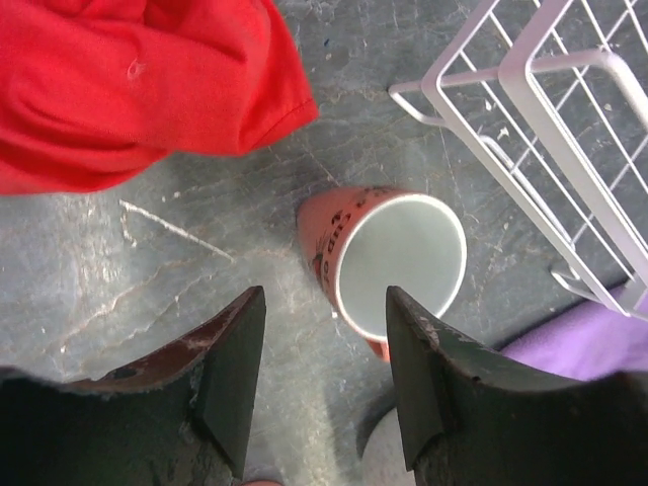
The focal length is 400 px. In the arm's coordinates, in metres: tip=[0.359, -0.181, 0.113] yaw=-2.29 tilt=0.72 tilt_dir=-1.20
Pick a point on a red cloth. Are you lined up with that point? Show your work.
Red cloth: pixel (113, 85)
Where the gripper would land if it went straight down: (263, 237)
Offset right in the picture ≈ -0.066 m
Offset up in the picture ≈ 0.077 m
Picture right, in the arm's axes = (cos(yaw), sin(yaw)) = (cos(-2.29), sin(-2.29)) = (-0.659, -0.752)
Picture up, in the arm's axes = (-sin(yaw), cos(yaw)) = (0.752, -0.659)
Move = offset right * picture right + offset up * picture up = -0.066 * (-0.659, -0.752) + 0.077 * (0.752, -0.659) = (0.101, -0.001) m
Goal = tip + move = (0.359, -0.181) + (0.101, -0.001) = (0.460, -0.182) m
Distance to move = sqrt(0.101^2 + (-0.001)^2) = 0.101 m
Lined up (within 0.02 m)? 0.101 >= 0.02, so no
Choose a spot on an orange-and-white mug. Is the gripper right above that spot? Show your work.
Orange-and-white mug: pixel (412, 227)
Where the gripper would land if it went straight down: (263, 237)
Offset right in the picture ≈ 0.058 m
Offset up in the picture ≈ 0.014 m
Picture right, in the arm's axes = (cos(yaw), sin(yaw)) = (cos(-2.29), sin(-2.29)) = (-0.659, -0.752)
Picture up, in the arm's axes = (-sin(yaw), cos(yaw)) = (0.752, -0.659)
Move = offset right * picture right + offset up * picture up = 0.058 * (-0.659, -0.752) + 0.014 * (0.752, -0.659) = (-0.028, -0.053) m
Goal = tip + move = (0.359, -0.181) + (-0.028, -0.053) = (0.331, -0.234) m
Distance to move = sqrt((-0.028)^2 + (-0.053)^2) = 0.060 m
Lined up (within 0.02 m)? 0.060 >= 0.02, so no
